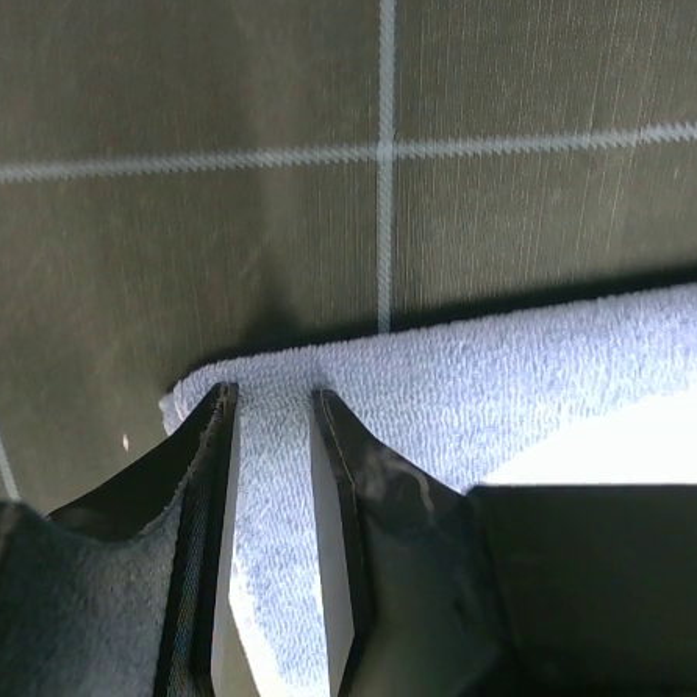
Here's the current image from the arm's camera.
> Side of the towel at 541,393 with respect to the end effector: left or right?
right
